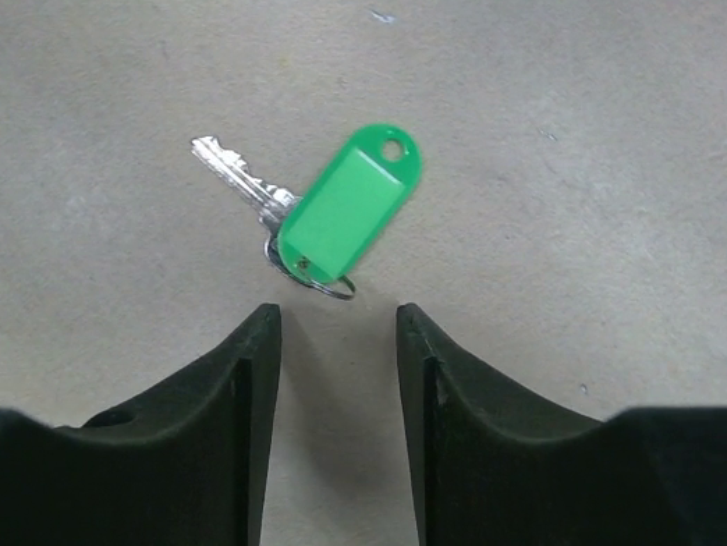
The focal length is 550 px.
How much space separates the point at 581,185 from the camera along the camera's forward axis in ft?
0.498

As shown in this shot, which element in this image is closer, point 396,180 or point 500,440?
point 500,440

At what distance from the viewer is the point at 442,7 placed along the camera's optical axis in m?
0.146

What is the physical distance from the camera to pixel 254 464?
0.336 feet

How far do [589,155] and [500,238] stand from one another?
33 millimetres

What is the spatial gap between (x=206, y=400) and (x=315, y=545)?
4.03 inches

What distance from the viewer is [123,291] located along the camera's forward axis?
6.05 inches

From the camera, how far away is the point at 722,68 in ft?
0.488

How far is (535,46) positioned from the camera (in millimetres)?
147

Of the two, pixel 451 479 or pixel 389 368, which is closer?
pixel 451 479

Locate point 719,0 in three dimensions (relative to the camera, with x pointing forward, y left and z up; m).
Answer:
(0.147, -0.096, 0.073)

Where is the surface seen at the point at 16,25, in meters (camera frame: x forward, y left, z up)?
(0.144, 0.096, 0.069)

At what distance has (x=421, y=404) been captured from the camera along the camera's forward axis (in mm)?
103

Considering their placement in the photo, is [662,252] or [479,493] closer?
[479,493]

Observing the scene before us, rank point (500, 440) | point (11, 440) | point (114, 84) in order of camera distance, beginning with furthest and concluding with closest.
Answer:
1. point (114, 84)
2. point (500, 440)
3. point (11, 440)

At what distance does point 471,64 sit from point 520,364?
8.4 cm

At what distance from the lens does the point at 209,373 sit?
9.4 cm

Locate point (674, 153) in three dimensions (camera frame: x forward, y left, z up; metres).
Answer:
(0.151, -0.085, 0.033)

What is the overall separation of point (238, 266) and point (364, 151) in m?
0.047

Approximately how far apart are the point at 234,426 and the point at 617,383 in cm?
11.8

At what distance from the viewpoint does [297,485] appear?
0.161m

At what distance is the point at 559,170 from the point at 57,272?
0.144m

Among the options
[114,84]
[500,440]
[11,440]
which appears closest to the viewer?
[11,440]
